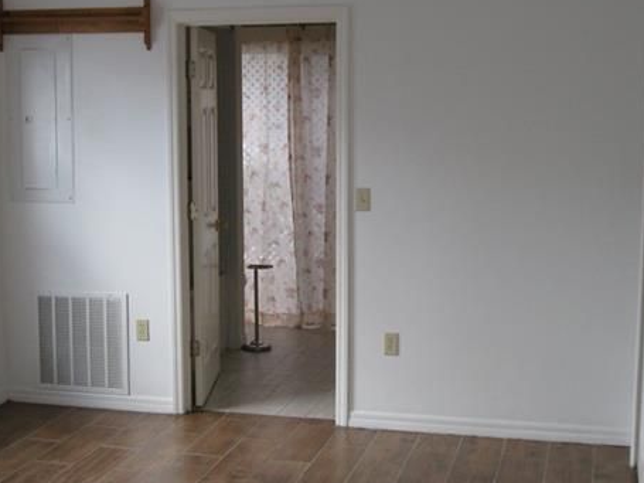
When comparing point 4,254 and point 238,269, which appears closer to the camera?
point 4,254

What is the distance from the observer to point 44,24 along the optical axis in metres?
5.63

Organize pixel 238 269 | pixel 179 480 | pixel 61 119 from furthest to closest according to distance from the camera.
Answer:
pixel 238 269
pixel 61 119
pixel 179 480

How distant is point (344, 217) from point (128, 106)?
4.22 feet

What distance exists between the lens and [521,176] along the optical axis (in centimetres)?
526

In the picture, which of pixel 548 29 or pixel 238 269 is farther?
pixel 238 269

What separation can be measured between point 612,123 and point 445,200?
84cm

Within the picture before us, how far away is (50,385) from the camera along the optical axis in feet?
19.5

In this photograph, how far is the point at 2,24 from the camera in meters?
5.67

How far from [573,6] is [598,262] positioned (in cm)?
121

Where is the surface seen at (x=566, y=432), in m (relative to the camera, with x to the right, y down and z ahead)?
(1.19, 0.93, 5.36)

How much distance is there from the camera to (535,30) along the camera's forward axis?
517cm

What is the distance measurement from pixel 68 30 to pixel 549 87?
2.47 m

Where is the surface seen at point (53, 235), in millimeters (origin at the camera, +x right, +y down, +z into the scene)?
(-1467, -31, 5809)

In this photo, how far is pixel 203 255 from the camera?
590cm

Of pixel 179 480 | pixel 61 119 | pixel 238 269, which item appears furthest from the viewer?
pixel 238 269

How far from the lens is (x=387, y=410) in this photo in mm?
5537

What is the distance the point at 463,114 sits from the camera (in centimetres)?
527

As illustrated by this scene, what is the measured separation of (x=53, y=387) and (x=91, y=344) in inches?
14.0

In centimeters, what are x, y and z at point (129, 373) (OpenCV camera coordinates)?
(-105, 72, 583)

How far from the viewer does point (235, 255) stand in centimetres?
730

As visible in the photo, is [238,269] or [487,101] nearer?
[487,101]

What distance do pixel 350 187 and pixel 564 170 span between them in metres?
1.02
